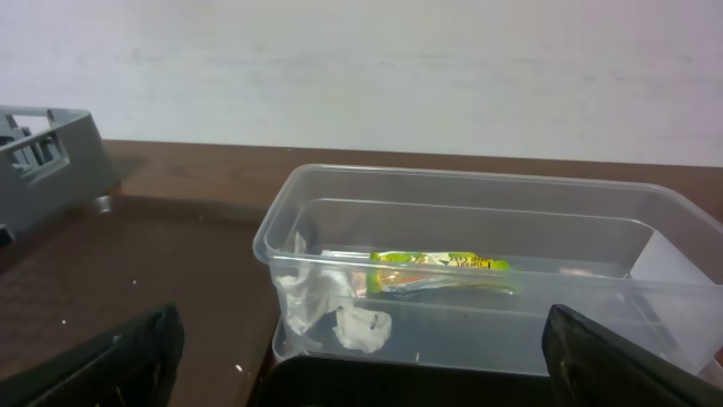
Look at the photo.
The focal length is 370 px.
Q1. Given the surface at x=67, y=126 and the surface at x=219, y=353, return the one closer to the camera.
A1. The surface at x=219, y=353.

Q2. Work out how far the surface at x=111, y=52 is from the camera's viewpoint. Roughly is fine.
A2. Roughly 58 centimetres.

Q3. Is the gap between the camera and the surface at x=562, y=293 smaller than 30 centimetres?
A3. Yes.

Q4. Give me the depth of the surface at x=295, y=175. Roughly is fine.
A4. Roughly 31 centimetres.

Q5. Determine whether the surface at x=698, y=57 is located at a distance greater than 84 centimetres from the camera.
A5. No.

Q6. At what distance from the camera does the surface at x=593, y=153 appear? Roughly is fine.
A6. Roughly 58 centimetres.

